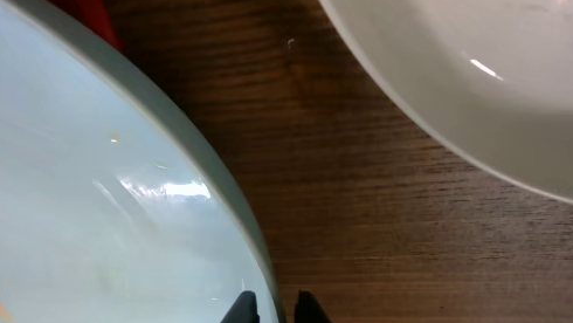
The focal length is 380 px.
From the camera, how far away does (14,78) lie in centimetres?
9.3

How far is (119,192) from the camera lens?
111mm

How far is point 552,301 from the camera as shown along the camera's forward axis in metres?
0.139

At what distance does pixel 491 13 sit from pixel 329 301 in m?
0.107

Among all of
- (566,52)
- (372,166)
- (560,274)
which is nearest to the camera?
(566,52)

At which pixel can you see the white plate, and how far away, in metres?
(513,66), 0.092 metres

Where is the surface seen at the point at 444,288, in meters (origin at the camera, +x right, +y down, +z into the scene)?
(0.057, 0.046, 0.137)

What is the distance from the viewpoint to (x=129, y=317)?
140mm

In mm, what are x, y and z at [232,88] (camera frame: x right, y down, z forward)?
(-14, -19, 100)

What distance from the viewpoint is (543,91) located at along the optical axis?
0.094 metres

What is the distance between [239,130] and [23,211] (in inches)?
3.03

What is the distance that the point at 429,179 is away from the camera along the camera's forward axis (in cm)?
11.3

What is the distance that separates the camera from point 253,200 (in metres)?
0.118

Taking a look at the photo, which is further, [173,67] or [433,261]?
[433,261]

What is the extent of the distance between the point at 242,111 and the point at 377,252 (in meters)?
0.066

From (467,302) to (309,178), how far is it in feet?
0.264

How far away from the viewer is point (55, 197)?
115mm

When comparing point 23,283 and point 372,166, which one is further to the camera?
point 23,283
